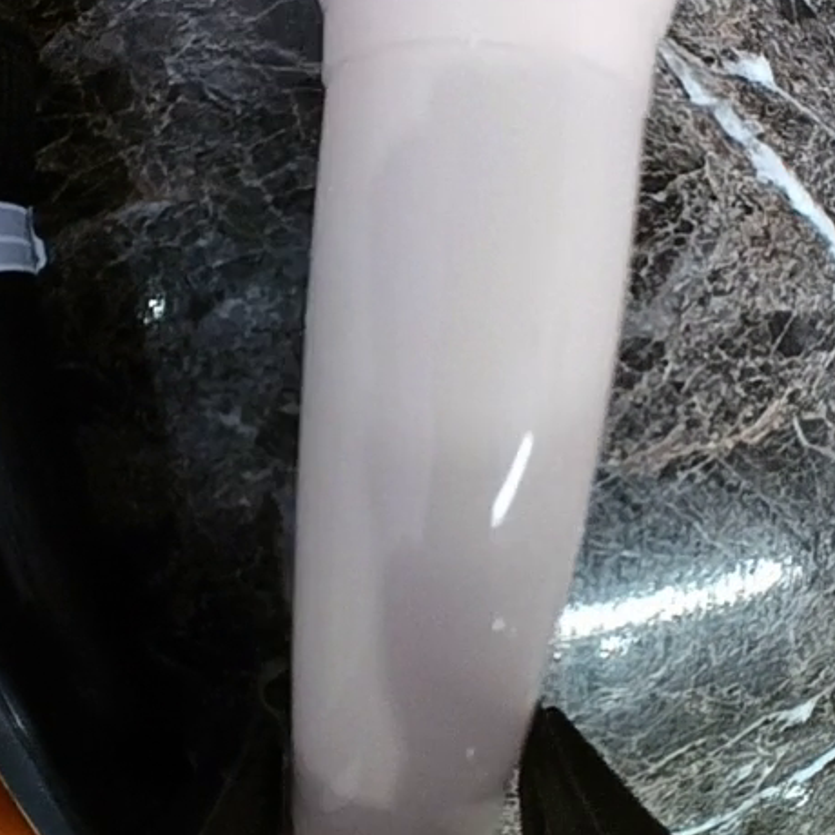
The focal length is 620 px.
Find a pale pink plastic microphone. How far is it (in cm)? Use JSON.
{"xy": [492, 91], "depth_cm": 5.3}
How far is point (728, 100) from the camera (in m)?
0.091
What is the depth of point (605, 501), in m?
0.101
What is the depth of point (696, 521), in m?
0.102
